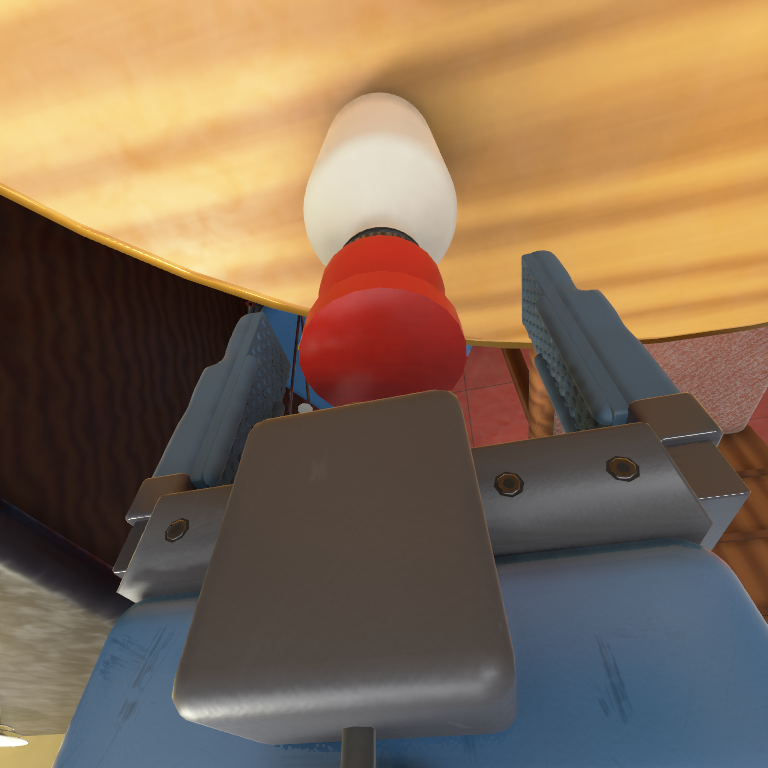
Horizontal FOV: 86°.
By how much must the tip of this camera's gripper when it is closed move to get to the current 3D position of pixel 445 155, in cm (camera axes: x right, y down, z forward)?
(3.5, -11.8, 10.1)

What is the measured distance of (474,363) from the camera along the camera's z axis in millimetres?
1422

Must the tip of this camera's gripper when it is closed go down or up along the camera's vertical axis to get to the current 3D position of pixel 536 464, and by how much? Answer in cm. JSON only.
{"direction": "down", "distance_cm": 4.0}

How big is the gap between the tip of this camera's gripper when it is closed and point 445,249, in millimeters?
47

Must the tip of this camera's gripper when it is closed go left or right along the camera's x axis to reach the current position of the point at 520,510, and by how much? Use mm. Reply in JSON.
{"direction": "right", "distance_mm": 17}

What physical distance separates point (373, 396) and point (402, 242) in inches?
1.79

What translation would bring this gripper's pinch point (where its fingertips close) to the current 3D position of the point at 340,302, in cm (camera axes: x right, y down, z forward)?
(-1.4, 0.7, -6.1)

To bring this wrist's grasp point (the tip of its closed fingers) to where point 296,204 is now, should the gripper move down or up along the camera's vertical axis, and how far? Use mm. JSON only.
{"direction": "up", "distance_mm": 95}

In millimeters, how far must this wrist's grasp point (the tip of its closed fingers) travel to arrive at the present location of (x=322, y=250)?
46

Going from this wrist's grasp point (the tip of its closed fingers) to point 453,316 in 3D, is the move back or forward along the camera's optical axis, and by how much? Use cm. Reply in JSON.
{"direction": "back", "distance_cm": 5.7}

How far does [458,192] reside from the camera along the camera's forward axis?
0.272m

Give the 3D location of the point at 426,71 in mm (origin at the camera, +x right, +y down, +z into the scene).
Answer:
(24, -175, 228)

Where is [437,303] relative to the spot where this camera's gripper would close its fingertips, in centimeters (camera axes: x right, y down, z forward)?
(0.9, 0.7, -6.0)

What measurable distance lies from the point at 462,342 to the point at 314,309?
3.8 centimetres

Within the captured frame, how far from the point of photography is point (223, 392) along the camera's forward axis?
0.122 meters

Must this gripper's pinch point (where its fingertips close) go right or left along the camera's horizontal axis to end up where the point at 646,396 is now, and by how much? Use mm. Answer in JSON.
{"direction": "right", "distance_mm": 51}

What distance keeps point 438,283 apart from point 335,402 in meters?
0.046

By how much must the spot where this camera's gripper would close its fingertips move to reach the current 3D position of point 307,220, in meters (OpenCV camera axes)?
(-0.036, -0.043, 0.016)

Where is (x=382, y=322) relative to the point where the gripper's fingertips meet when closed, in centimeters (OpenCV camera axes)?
(-0.4, 1.2, -6.0)

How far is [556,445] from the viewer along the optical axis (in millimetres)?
71
